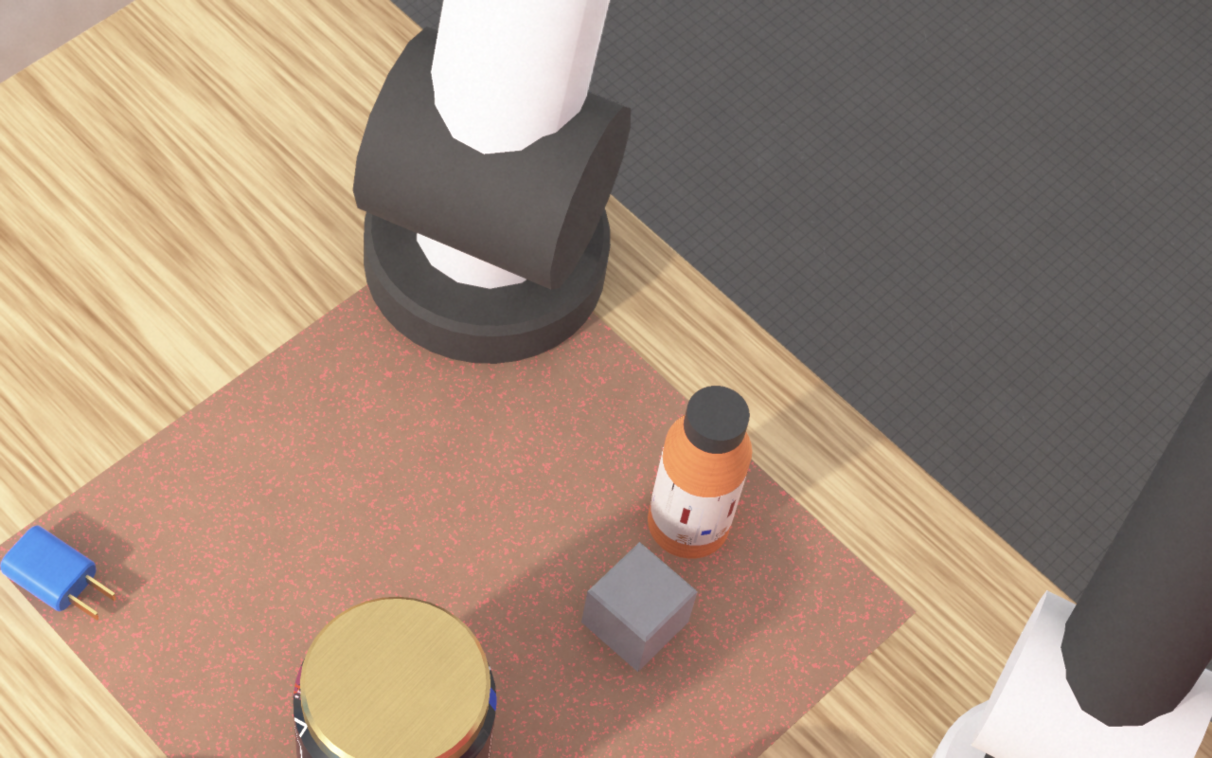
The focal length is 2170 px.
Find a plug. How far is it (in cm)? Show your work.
Pixel: (51, 570)
Edge pixels: (44, 600), (77, 551)
Apparent size = √((77 - 44)² + (600 - 551)²) = 59 px
Actual size ≈ 2.8 cm
Depth = focal length × actual size / apparent size = 2170 × 2.8 / 59 = 103.0 cm
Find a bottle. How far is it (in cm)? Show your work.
Pixel: (701, 474)
Edge pixels: (661, 459), (743, 484)
Apparent size = √((743 - 661)² + (484 - 459)²) = 86 px
Actual size ≈ 4.1 cm
Depth = focal length × actual size / apparent size = 2170 × 4.1 / 86 = 103.5 cm
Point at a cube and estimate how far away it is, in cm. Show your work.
Pixel: (638, 606)
Edge pixels: (606, 642), (671, 568)
Apparent size = √((671 - 606)² + (642 - 568)²) = 98 px
Actual size ≈ 4.9 cm
Depth = focal length × actual size / apparent size = 2170 × 4.9 / 98 = 108.5 cm
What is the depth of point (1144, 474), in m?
2.106
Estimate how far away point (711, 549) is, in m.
1.102
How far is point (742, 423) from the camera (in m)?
1.021
